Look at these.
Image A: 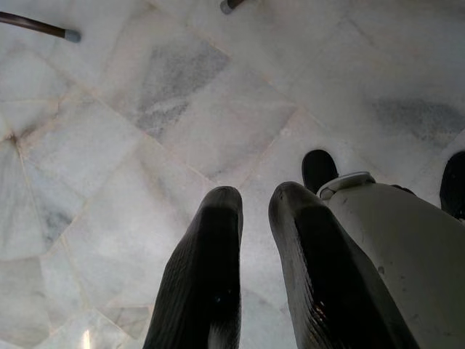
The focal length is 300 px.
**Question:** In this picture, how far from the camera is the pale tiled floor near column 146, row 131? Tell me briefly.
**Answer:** About 70.6 centimeters from the camera.

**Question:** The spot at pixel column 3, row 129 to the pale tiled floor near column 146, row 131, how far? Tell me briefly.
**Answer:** roughly 41.9 centimeters

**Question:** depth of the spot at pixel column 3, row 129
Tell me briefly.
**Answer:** 78.9 centimeters.

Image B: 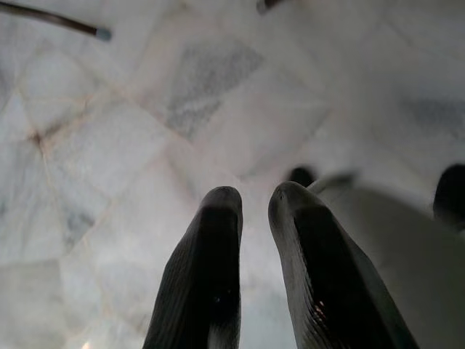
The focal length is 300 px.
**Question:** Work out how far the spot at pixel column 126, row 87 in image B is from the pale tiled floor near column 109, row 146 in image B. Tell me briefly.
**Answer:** Close to 15.1 centimeters.

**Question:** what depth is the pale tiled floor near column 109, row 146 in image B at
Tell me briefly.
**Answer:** Its depth is about 72.6 centimeters.

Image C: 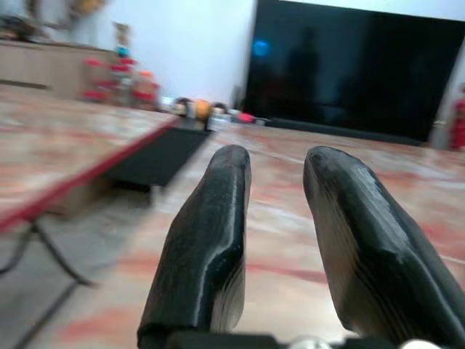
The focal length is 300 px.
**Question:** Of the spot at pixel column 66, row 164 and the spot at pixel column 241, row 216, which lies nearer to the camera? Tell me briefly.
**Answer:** The spot at pixel column 241, row 216 is closer.

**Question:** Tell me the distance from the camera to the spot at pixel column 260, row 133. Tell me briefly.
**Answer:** 86.9 centimeters from the camera.

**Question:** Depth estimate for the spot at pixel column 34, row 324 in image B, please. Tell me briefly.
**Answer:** It's about 80.7 centimeters away.

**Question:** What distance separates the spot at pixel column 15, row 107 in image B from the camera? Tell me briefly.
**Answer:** I'd say 79.4 centimeters.

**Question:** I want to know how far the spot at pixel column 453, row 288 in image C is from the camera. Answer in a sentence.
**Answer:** The camera is 6.1 centimeters from the spot at pixel column 453, row 288 in image C.

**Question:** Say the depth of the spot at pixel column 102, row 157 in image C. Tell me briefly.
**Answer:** Estimated at 55.0 centimeters.

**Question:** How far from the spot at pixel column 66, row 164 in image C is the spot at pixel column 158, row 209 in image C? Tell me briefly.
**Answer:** Best guess: 23.0 centimeters.

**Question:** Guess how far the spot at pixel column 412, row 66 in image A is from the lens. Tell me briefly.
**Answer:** That's 59.1 centimeters.

